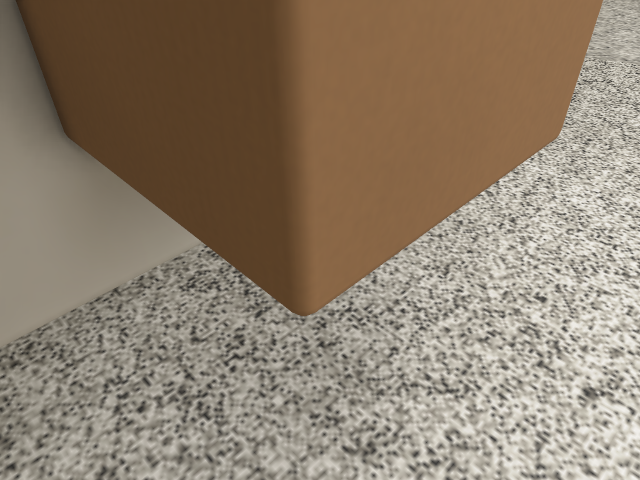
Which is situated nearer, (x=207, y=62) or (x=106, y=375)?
(x=207, y=62)

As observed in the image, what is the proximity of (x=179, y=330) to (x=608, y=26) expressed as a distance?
2265 millimetres

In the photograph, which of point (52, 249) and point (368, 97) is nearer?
point (368, 97)

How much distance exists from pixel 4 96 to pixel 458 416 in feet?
1.966

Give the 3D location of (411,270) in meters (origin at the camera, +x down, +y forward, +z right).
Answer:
(0.054, 0.847, 0.162)

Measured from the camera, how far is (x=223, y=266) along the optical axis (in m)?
0.861

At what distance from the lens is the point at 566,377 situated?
667 millimetres

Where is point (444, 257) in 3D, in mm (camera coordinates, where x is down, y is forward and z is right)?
(32, 874, 228)

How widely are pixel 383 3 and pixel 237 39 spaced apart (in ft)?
0.185

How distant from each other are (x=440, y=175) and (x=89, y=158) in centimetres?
32.2

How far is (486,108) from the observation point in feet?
0.918

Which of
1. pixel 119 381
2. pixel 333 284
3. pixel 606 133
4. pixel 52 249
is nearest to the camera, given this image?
pixel 333 284

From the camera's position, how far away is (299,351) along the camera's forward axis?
0.709m

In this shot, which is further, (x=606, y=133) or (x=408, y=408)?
(x=606, y=133)

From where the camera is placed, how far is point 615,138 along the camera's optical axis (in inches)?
48.87

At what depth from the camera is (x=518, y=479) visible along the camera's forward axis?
55.8 centimetres

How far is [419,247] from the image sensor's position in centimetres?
89.8

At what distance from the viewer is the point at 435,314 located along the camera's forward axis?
764 mm

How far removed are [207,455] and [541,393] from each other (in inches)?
17.56

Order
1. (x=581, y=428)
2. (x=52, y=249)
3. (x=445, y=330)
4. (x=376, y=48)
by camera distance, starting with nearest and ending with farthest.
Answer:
(x=376, y=48) < (x=52, y=249) < (x=581, y=428) < (x=445, y=330)

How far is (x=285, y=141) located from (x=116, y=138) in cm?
18.5

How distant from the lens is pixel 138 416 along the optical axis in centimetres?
62.8

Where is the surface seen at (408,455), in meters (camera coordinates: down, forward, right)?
(0.262, 0.582, 0.108)
